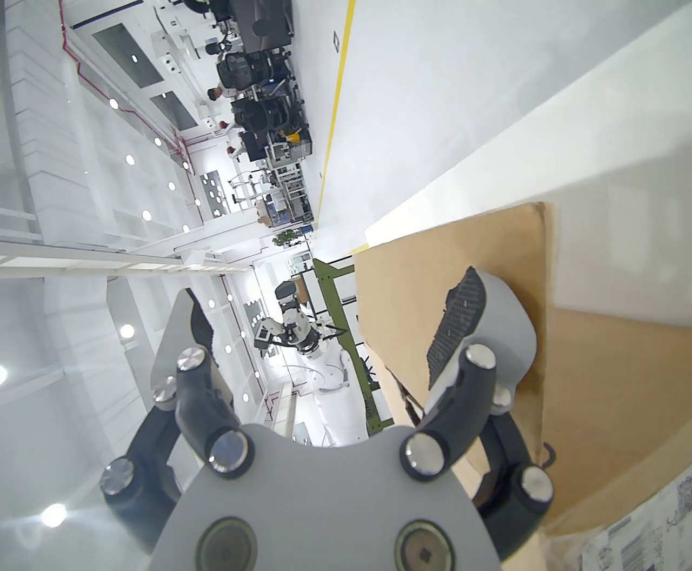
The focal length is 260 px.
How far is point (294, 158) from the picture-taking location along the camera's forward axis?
3.96 meters

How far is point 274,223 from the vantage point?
6.08 meters

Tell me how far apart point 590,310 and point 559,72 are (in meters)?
0.73

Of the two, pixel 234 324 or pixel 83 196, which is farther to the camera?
pixel 234 324

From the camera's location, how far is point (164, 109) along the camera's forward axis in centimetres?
628.7

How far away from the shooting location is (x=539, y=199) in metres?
0.21

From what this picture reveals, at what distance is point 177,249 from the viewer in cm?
597.4

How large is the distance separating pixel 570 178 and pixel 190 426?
0.26m

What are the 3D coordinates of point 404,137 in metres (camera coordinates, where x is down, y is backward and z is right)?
(-0.745, -1.374, 0.357)

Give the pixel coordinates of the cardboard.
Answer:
[450, 281]

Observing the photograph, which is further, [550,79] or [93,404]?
[93,404]

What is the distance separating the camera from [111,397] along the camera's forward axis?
12.796 ft

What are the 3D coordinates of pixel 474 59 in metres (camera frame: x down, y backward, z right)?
(-0.718, -0.804, 0.454)

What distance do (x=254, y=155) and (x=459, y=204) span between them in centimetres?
416.6

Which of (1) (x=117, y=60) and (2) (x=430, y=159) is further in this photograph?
(1) (x=117, y=60)

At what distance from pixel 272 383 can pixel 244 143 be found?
6.17 meters

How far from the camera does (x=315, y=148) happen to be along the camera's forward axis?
11.555 feet

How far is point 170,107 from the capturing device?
6.29 meters
